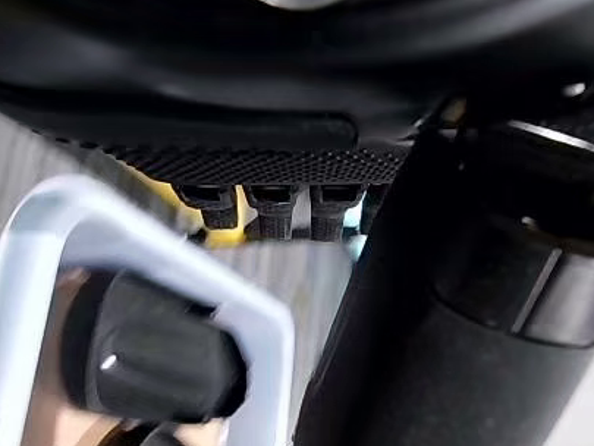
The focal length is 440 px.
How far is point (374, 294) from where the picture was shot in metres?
0.081

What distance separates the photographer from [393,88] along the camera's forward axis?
0.055 metres

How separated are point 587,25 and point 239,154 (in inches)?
2.00

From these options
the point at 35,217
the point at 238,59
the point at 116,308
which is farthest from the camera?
the point at 116,308

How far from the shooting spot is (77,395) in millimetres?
360

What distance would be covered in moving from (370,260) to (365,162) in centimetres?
1.8

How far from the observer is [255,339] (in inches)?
23.44

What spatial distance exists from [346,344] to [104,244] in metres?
0.300

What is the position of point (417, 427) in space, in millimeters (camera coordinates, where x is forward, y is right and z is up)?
(81, 23, -39)

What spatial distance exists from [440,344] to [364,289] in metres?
0.017

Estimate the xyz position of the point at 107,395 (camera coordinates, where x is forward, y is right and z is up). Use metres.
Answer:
(0.374, -0.163, -0.148)

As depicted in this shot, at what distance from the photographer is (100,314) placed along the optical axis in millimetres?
371

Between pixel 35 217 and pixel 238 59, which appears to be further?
pixel 35 217

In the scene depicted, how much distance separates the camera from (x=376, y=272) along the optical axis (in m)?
0.080

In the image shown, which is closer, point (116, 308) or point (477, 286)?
point (477, 286)

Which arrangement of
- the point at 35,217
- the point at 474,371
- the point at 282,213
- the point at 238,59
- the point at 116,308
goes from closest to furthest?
the point at 238,59
the point at 474,371
the point at 282,213
the point at 35,217
the point at 116,308

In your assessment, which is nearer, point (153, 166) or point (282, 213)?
point (153, 166)

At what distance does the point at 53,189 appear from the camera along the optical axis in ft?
1.017

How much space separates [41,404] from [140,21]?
0.393 metres

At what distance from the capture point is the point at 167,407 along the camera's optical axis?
43.5cm

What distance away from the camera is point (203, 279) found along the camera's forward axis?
1.450 feet

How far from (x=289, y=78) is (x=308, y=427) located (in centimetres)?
7.7

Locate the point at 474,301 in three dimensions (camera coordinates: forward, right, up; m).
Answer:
(0.067, 0.027, -0.012)
